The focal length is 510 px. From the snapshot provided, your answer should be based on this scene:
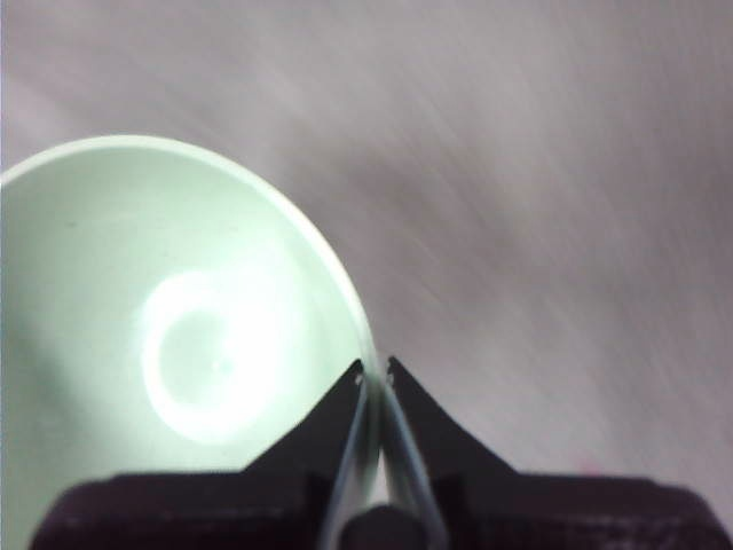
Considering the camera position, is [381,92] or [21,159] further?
[21,159]

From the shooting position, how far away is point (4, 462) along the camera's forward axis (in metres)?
0.153

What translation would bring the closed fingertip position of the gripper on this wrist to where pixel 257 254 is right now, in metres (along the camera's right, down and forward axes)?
(-0.037, -0.032, 0.029)

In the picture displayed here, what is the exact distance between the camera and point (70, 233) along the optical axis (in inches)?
6.11

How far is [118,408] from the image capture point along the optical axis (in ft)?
0.570

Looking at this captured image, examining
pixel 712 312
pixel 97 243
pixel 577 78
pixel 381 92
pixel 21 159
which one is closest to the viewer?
pixel 97 243

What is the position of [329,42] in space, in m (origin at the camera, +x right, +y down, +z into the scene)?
(-0.026, -0.129, 0.291)

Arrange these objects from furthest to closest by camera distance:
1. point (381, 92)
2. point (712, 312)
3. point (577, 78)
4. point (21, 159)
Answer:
point (21, 159), point (381, 92), point (577, 78), point (712, 312)

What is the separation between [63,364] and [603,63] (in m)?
0.265

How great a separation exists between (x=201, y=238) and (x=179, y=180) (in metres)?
0.022

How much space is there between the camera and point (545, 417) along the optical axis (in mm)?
230

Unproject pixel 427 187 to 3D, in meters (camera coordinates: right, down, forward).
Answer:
(0.027, -0.044, 0.263)

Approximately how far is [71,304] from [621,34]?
26.8 centimetres

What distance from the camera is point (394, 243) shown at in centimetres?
26.1

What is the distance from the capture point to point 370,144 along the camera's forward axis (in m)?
0.274

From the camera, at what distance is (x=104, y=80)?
0.325 m

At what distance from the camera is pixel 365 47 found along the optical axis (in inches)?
11.24

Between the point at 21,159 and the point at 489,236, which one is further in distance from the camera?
the point at 21,159

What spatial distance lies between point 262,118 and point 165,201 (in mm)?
152

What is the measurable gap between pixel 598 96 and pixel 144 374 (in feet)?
0.770

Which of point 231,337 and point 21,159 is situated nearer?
point 231,337

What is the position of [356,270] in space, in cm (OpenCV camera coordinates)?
(-1.0, -0.1, 26.2)

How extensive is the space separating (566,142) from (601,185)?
0.089ft

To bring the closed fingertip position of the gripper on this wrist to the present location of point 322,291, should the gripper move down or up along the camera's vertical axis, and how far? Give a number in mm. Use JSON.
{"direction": "up", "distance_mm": 20}

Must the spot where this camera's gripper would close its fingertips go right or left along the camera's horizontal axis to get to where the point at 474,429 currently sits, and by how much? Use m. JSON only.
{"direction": "right", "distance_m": 0.045}

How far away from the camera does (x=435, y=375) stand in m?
0.244

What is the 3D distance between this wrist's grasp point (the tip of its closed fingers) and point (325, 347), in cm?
2.9
